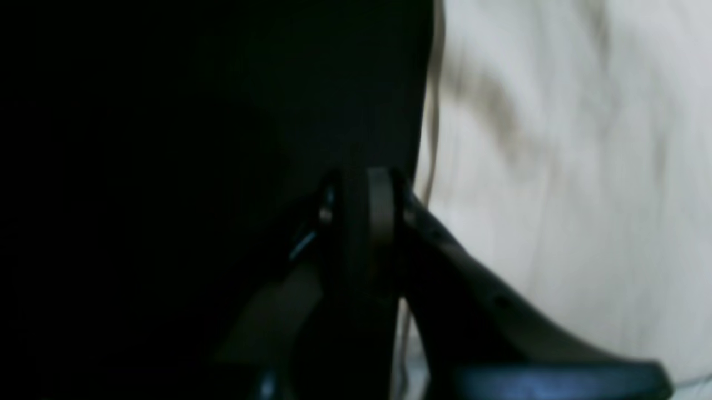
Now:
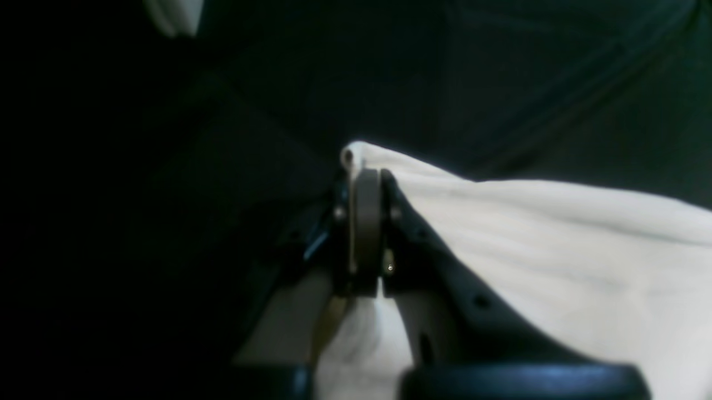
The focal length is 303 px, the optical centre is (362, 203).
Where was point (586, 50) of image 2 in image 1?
out of view
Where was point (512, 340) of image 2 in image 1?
on the gripper
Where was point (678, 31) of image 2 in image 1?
out of view
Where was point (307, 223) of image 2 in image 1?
on the gripper
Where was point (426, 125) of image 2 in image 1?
out of view
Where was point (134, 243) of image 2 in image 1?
[235, 42]
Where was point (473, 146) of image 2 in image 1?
out of view
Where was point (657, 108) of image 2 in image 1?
out of view
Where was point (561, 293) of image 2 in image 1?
out of view
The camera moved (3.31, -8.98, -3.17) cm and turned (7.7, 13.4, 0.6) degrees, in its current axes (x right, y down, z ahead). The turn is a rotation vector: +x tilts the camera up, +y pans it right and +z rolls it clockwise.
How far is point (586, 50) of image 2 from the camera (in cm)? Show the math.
In image 1: out of view, so can't triangulate
Depth ≈ 25.5 cm
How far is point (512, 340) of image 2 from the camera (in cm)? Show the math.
In image 1: it moves with the camera, so can't triangulate
Depth ≈ 5.3 cm
